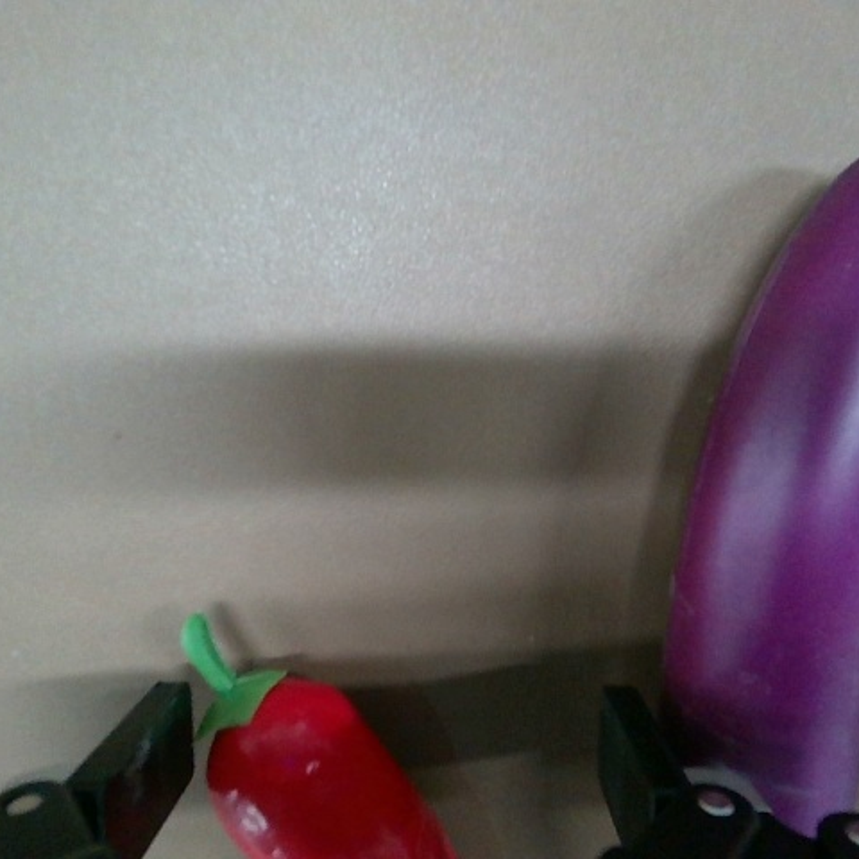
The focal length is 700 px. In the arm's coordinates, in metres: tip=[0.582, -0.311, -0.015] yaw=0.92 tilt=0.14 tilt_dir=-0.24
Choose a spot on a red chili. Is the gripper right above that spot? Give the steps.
Red chili: at (306, 786)
Where the gripper would land: (398, 699)
Offset right in the image ≈ -0.017 m
Offset up in the image ≈ 0.004 m
Image right, in the arm's axes = (cos(yaw), sin(yaw)) = (cos(0.92), sin(0.92)) = (0.606, 0.796)
Image up, in the arm's axes = (-sin(yaw), cos(yaw)) = (-0.796, 0.606)
Move = offset right × image right + offset up × image up = -0.017 × (0.606, 0.796) + 0.004 × (-0.796, 0.606) = (-0.013, -0.011) m
Goal = tip + move = (0.582, -0.311) + (-0.013, -0.011) = (0.569, -0.322) m
Length of the move = √((-0.013)² + (-0.011)²) = 0.017 m
Lined up (within 0.02 m)? 0.017 < 0.02, so yes
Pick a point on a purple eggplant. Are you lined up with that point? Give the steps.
Purple eggplant: at (840, 398)
Where the gripper would land: (398, 699)
Offset right in the image ≈ 0.076 m
Offset up in the image ≈ 0.077 m
Image right, in the arm's axes = (cos(yaw), sin(yaw)) = (cos(0.92), sin(0.92)) = (0.606, 0.796)
Image up, in the arm's axes = (-sin(yaw), cos(yaw)) = (-0.796, 0.606)
Move = offset right × image right + offset up × image up = 0.076 × (0.606, 0.796) + 0.077 × (-0.796, 0.606) = (-0.015, 0.107) m
Goal = tip + move = (0.582, -0.311) + (-0.015, 0.107) = (0.567, -0.204) m
Length of the move = √((-0.015)² + 0.107²) = 0.108 m
Lined up (within 0.02 m)? 0.108 ≥ 0.02, so no
